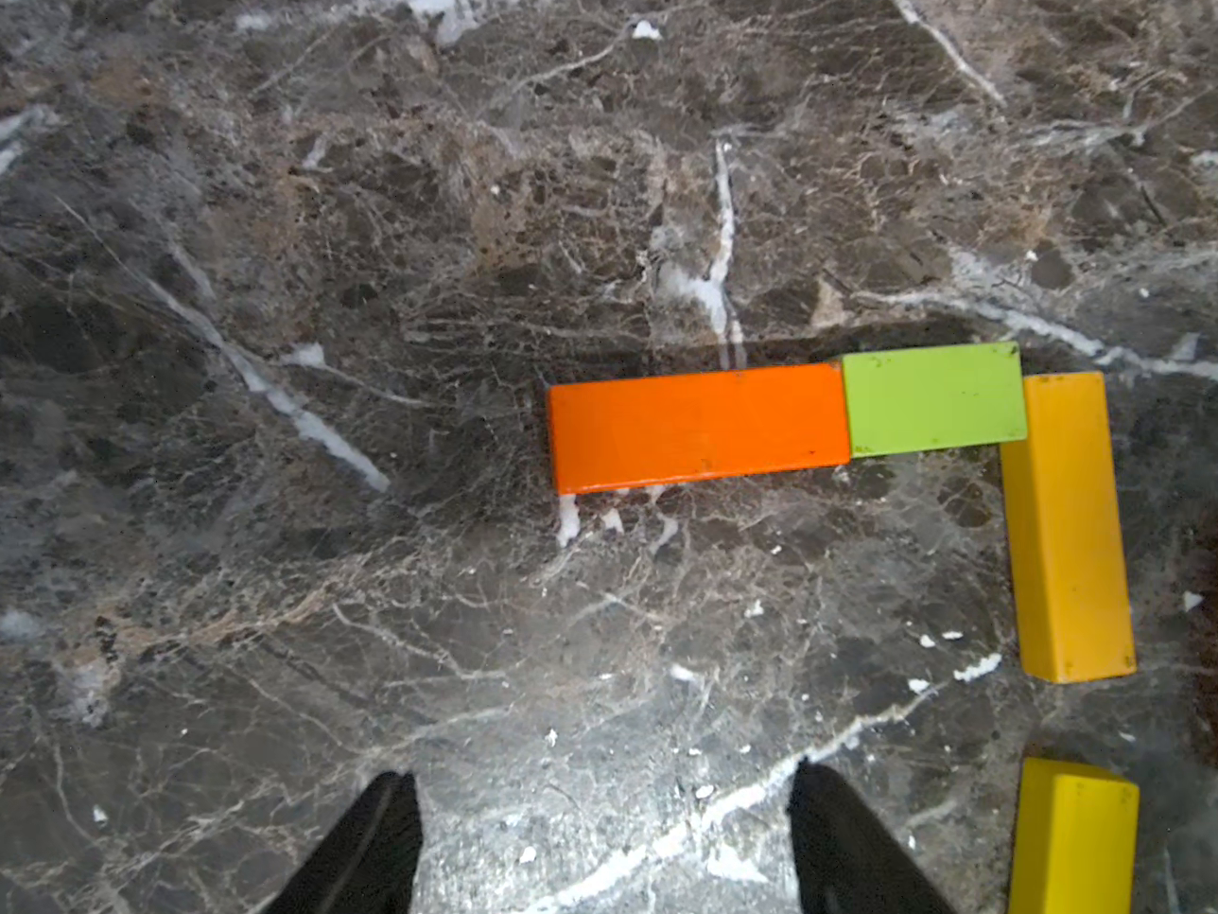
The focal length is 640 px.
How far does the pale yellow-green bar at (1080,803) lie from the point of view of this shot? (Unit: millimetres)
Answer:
around 195 mm
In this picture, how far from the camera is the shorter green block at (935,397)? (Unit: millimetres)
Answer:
around 195 mm
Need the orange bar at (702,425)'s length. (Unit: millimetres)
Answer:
around 89 mm
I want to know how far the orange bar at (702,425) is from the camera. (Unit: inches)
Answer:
around 7.3 in
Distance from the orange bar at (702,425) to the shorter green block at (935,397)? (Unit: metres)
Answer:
around 0.075 m
